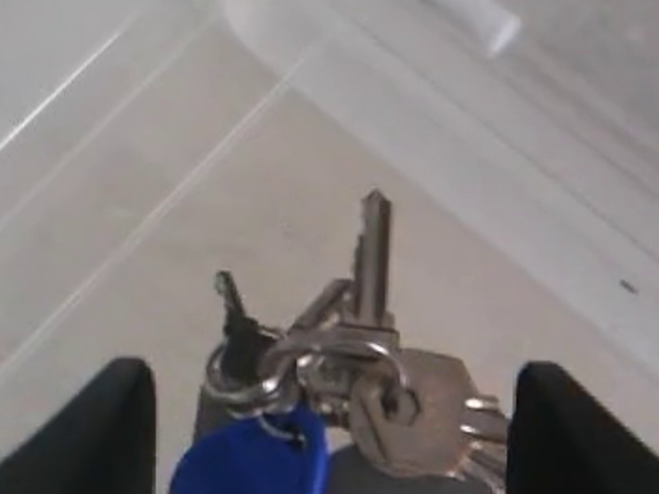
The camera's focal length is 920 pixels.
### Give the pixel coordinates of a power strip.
There isn't a power strip in this view.

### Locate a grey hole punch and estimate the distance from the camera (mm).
I can't find the grey hole punch in this picture.

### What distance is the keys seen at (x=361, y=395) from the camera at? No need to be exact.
189 millimetres

